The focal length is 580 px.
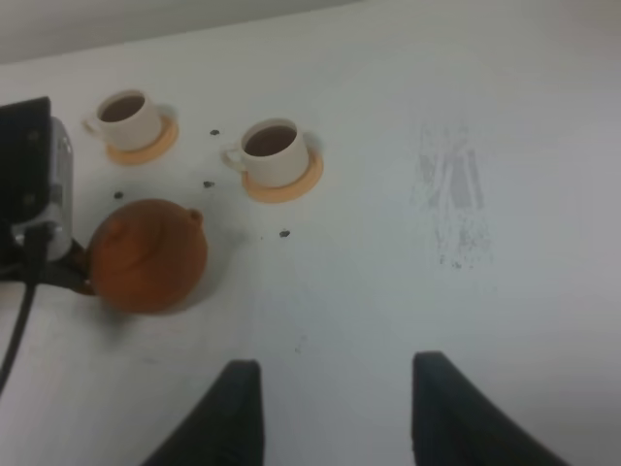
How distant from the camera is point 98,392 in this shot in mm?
418

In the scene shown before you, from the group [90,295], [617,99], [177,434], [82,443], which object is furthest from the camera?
[617,99]

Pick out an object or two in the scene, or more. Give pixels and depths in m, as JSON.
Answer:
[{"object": "tea", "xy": [272, 141], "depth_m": 0.509}]

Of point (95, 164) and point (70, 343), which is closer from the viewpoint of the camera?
point (70, 343)

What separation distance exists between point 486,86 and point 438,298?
237mm

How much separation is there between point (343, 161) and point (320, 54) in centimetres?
17.4

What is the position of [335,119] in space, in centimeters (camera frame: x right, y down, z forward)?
(2.6, -11.1, 55.9)

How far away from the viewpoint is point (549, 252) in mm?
413

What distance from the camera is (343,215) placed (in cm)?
47.8

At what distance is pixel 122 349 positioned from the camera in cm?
43.7

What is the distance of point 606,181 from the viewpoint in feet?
1.452

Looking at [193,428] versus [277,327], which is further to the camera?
[277,327]

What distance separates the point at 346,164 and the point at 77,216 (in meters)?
0.254

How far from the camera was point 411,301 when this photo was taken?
0.411 m

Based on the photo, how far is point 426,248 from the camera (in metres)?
0.439

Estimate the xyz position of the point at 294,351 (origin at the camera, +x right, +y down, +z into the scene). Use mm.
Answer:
(-10, 80, 405)

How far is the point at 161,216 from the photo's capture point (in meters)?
0.402

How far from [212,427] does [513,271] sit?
35.7 centimetres
